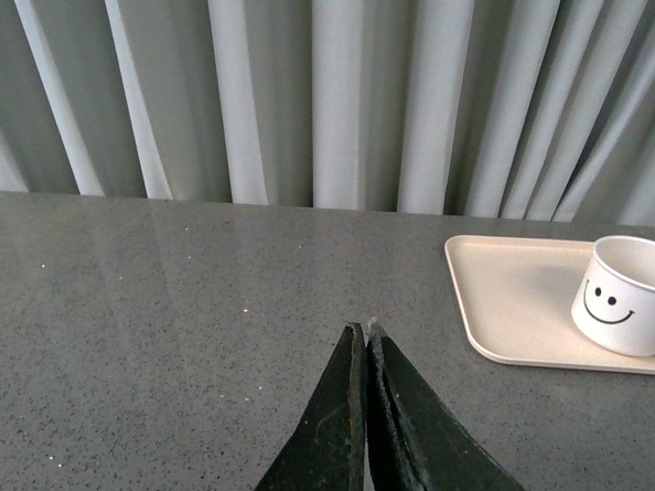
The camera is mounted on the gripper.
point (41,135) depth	69 centimeters
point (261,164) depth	64 centimeters
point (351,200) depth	68 centimeters
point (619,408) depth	37 centimeters
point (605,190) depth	66 centimeters
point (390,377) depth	8 centimeters
